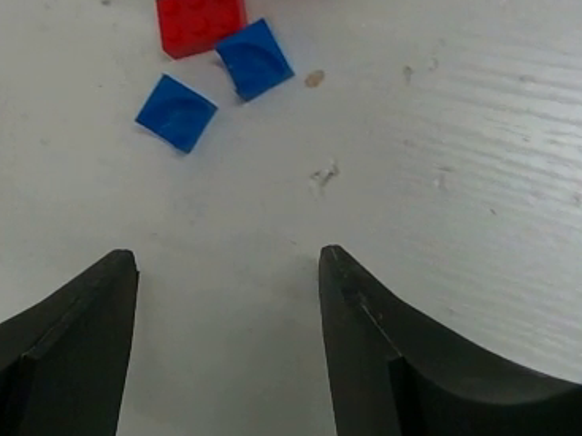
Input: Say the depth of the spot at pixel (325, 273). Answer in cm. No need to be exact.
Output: 14 centimetres
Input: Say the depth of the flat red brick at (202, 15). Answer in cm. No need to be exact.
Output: 17 centimetres
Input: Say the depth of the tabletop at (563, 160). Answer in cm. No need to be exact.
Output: 16 centimetres
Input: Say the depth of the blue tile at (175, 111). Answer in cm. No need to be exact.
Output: 17 centimetres
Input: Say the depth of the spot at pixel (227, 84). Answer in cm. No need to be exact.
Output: 17 centimetres
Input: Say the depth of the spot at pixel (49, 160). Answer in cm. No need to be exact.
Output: 18 centimetres
